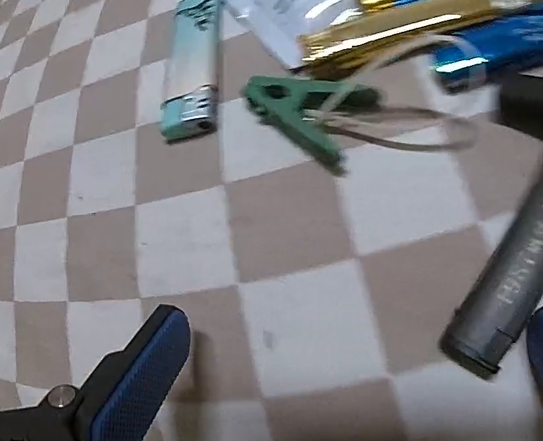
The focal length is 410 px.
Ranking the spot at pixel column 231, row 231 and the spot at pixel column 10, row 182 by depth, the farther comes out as the spot at pixel column 10, row 182.
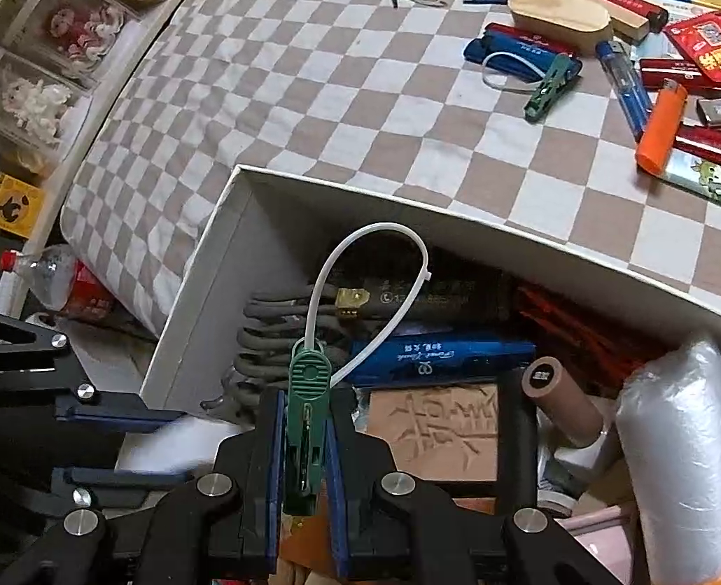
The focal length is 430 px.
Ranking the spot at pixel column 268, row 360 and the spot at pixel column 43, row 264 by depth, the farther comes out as the spot at pixel column 43, row 264.
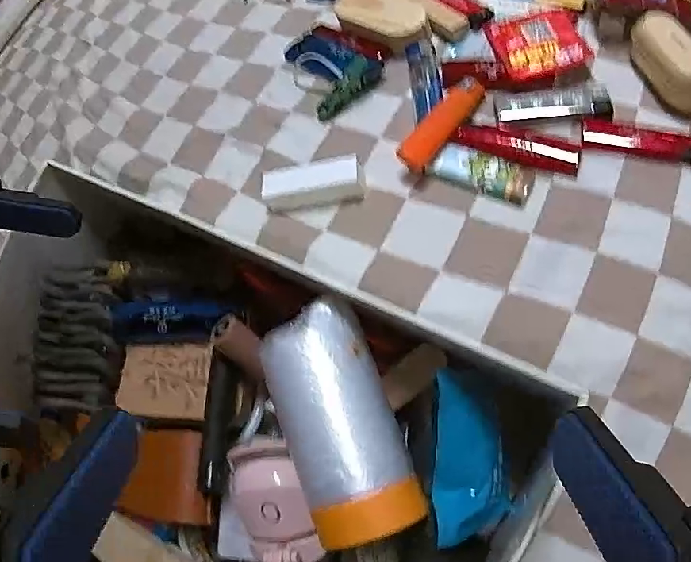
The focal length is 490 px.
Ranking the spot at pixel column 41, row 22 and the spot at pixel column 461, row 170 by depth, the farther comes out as the spot at pixel column 41, row 22.
